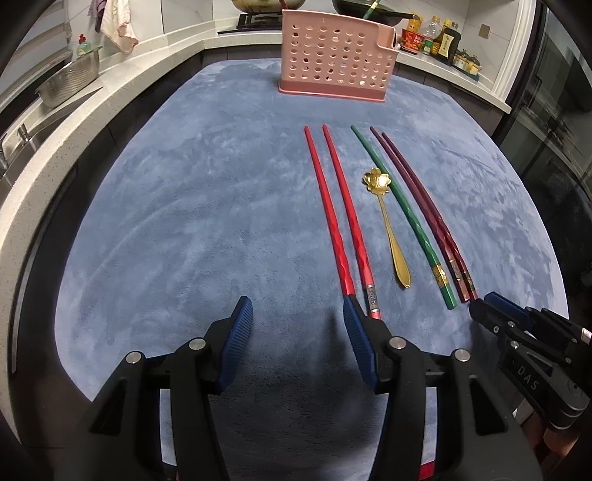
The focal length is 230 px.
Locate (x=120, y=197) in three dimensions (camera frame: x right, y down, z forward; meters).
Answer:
(-0.190, -0.047, 0.188)

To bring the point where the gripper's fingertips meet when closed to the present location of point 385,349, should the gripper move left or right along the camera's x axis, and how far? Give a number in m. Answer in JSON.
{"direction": "right", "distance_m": 0.033}

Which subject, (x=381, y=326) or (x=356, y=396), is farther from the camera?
(x=356, y=396)

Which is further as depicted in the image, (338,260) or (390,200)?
(390,200)

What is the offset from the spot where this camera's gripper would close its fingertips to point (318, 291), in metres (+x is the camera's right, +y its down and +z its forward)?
(0.015, 0.000, 0.025)

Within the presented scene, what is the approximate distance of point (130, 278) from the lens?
0.147m

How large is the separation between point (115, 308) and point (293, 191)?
18.5cm

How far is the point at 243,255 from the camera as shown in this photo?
165mm

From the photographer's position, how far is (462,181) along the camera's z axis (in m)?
0.236

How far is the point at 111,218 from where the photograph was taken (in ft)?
0.572

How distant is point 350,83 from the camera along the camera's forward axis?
11.58 inches

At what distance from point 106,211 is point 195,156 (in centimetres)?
11.7

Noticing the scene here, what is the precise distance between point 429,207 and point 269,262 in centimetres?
16.8

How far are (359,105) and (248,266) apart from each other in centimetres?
30.8

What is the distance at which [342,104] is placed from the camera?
0.302 meters

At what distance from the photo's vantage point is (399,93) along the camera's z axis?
367mm

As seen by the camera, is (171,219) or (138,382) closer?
(138,382)

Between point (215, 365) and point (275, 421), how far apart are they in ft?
0.267

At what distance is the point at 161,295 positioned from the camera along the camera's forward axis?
0.473ft

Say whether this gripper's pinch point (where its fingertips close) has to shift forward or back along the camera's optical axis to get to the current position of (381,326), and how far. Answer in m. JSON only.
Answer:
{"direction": "back", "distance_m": 0.043}

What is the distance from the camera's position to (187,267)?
0.513 ft

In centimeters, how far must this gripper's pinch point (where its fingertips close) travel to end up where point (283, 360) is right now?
4.2

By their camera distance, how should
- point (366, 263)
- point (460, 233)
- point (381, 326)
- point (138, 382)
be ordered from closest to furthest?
point (138, 382)
point (381, 326)
point (366, 263)
point (460, 233)

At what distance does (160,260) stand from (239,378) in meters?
0.107

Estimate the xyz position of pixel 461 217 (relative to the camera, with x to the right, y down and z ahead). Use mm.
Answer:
(181, -25, 201)

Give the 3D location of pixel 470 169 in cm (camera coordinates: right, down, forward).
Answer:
(26.0, -10.6, 25.4)

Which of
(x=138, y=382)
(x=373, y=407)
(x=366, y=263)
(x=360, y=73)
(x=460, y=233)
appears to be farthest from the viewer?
(x=360, y=73)
